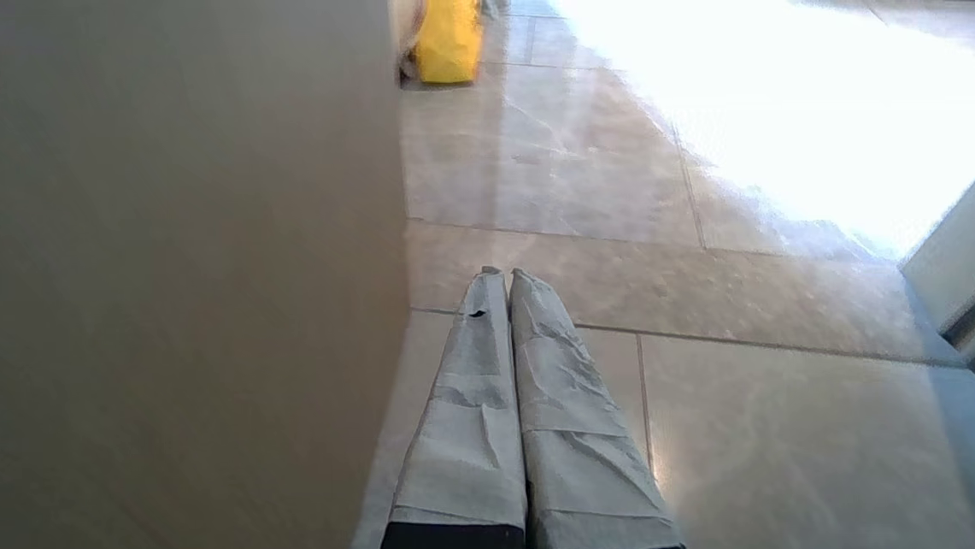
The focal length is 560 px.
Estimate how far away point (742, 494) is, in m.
0.784
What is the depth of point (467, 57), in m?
1.586
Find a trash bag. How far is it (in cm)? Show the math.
Position in the image: (450, 35)
Endpoints: (417, 41), (481, 41)
Size in pixels = 481 − 417 = 64 px
Real size ≈ 18.5 cm
Depth = focal length × real size / size in pixels = 560 × 18.5 / 64 = 161.9 cm
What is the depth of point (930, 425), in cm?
86.1
